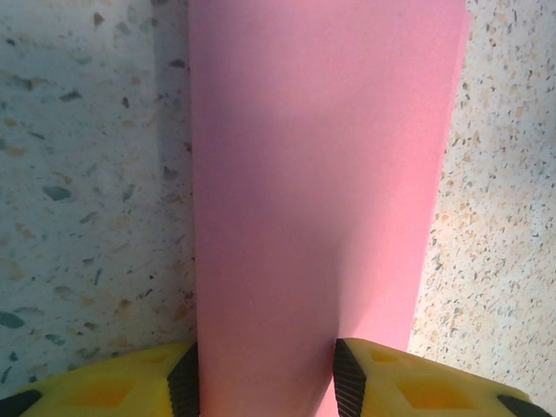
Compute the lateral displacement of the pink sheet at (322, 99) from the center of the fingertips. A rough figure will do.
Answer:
11 mm right
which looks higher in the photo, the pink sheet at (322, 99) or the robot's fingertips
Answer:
the pink sheet at (322, 99)
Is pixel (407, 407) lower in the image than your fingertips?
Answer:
yes
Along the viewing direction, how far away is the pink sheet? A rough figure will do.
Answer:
77 mm
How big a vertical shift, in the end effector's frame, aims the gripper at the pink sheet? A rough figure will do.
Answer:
61 mm up
